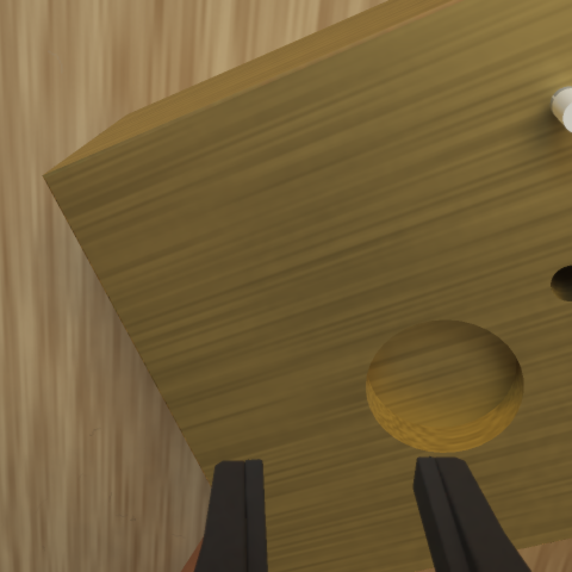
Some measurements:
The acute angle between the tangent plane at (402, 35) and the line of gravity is 90 degrees.
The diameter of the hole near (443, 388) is 1.0 inches.
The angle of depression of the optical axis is 65 degrees.
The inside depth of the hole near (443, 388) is 0.3 inches.
